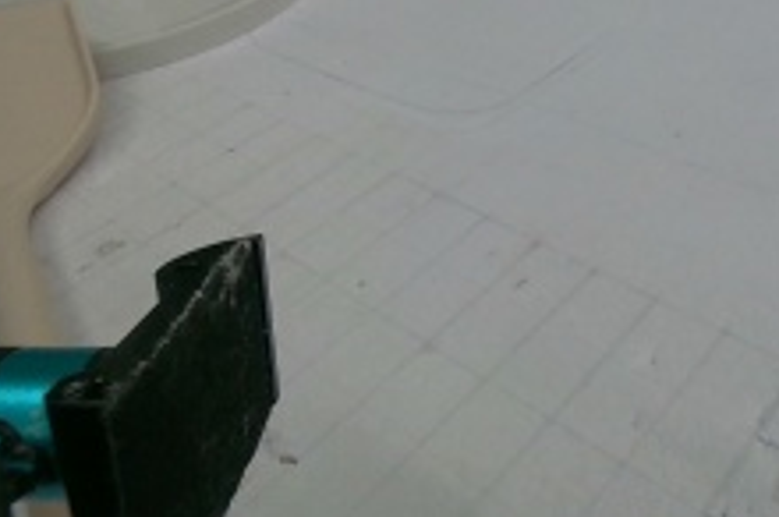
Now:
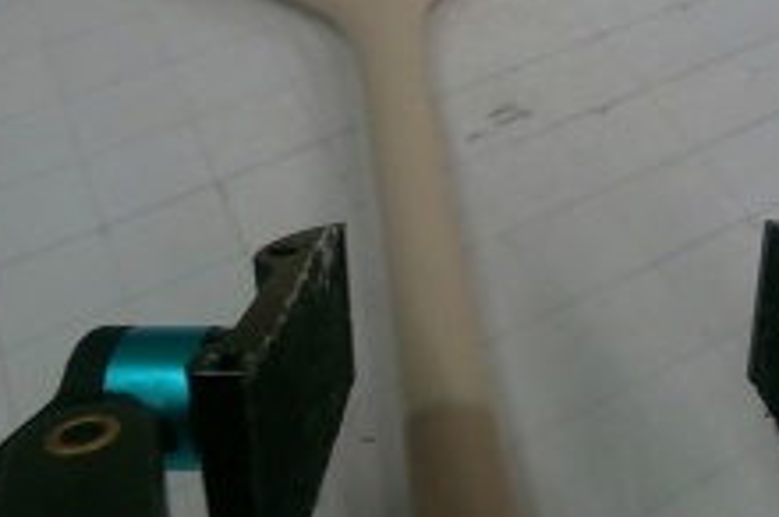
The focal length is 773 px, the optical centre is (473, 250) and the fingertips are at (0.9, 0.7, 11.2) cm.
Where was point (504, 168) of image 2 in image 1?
[106, 280]
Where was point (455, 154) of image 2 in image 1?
[68, 283]
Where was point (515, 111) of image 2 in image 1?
[113, 244]
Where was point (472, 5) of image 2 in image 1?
[78, 193]
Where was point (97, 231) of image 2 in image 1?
out of view
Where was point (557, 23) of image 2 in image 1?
[142, 185]
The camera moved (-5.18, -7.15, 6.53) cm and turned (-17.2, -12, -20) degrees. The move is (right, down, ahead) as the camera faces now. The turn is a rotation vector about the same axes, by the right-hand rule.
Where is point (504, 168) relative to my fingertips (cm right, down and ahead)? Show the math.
Match in image 1: (106, 280)
Lens distortion: small
Without the rotation = (106, 280) rotated by (17.2, 12, 20) degrees = (324, -46)
Shift in y = -46 - 168 = -214 px
Pixels from centre = -46 - 250 = -296 px
Depth = (focal length * move down - pixels from centre * move ahead) / shift = (773 * (-7.15) - (-296) * 6.53) / (-214) = (-5526.95 - (-1932.88)) / (-214) = -3594.07 / (-214) = 16.8 cm
Right of the camera = (x - centre x) * depth / focal length = (504 - 473) * 16.8 / 773 = 0.7 cm
Down from the camera = (y - centre y) * depth / focal length = (168 - 250) * 16.8 / 773 = -1.8 cm
From the fingertips = (right, down, depth) - fingertips = (0.7, -1.8, 16.8) - (0.9, 0.7, 11.2) = (-0.2, -2.5, 5.6) cm
Is that point where the fingertips would close? no
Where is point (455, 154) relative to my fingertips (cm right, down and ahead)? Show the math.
Match in image 1: (68, 283)
Lens distortion: small
Without the rotation = (68, 283) rotated by (17.2, 12, 20) degrees = (290, -55)
Shift in y = -55 - 154 = -209 px
Pixels from centre = -55 - 250 = -305 px
Depth = (focal length * move down - pixels from centre * move ahead) / shift = (773 * (-7.15) - (-305) * 6.53) / (-209) = (-5526.95 - (-1991.65)) / (-209) = -3535.3 / (-209) = 16.9 cm
Right of the camera = (x - centre x) * depth / focal length = (455 - 473) * 16.9 / 773 = -0.4 cm
Down from the camera = (y - centre y) * depth / focal length = (154 - 250) * 16.9 / 773 = -2.1 cm
From the fingertips = (right, down, depth) - fingertips = (-0.4, -2.1, 16.9) - (0.9, 0.7, 11.2) = (-1.3, -2.8, 5.7) cm
Is that point where the fingertips would close? no
